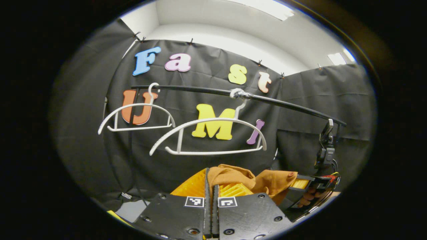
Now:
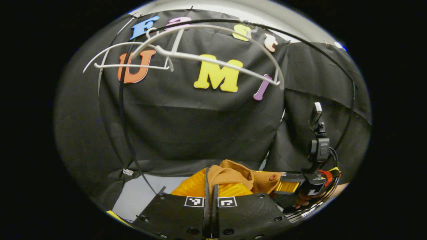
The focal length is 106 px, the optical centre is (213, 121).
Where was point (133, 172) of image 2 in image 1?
[132, 197]
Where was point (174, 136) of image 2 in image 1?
[173, 175]
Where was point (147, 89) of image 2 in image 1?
[149, 133]
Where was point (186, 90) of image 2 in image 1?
[185, 138]
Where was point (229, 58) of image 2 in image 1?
[224, 107]
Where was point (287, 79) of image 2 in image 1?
[279, 119]
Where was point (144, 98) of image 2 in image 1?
[146, 140]
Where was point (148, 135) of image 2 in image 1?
[149, 171]
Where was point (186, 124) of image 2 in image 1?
[185, 166]
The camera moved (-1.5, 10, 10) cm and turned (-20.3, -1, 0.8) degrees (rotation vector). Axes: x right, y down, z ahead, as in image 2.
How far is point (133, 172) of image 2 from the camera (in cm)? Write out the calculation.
Match in image 1: (132, 197)
Lens distortion: too large to triangulate
Depth: about 86.8 cm
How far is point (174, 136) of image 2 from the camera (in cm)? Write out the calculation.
Match in image 1: (173, 175)
Lens distortion: too large to triangulate
Depth: about 79.7 cm
